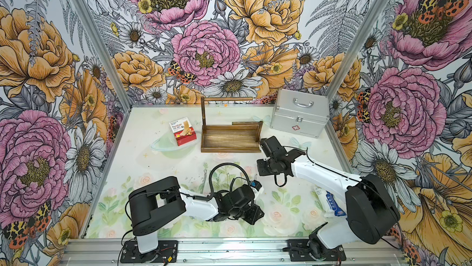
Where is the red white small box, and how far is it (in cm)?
(184, 133), 105.7 cm
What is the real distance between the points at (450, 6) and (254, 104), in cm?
86.0
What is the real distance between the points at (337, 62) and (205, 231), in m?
1.03
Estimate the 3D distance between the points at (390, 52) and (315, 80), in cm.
37.3
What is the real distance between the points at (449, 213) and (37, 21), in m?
1.37
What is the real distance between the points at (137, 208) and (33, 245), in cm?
44.5
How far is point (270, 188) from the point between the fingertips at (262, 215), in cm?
14.2
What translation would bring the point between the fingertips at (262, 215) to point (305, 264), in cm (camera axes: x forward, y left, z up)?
-8.7, -13.5, -13.8
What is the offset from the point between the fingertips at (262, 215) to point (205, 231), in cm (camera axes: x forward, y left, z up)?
-1.1, 22.7, -5.9
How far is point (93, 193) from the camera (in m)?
0.94
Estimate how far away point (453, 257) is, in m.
0.59
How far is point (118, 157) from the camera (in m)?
1.03
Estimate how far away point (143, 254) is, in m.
0.63
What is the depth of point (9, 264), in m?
0.56
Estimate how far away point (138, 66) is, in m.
1.07
